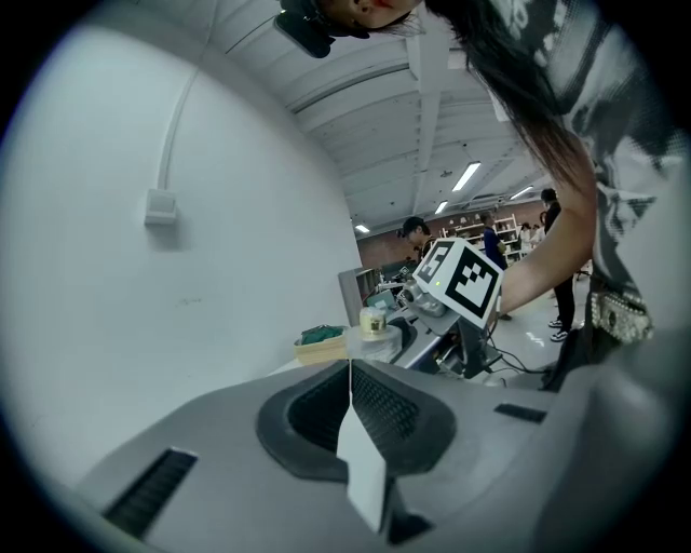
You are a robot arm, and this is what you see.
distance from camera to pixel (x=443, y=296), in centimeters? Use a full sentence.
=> Measured from the camera, pixel (x=443, y=296) is 13.0 cm away.
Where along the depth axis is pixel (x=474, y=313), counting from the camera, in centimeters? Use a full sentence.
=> The range from the camera to pixel (x=474, y=313) is 12.5 cm.
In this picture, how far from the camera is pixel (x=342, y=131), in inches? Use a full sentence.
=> Looking through the camera, pixel (x=342, y=131) is about 62.9 in away.
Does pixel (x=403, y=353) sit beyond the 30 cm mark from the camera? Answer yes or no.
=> No.
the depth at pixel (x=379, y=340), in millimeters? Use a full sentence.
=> The distance between the lens and pixel (x=379, y=340) is 171 mm.
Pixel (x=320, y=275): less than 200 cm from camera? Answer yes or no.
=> Yes.
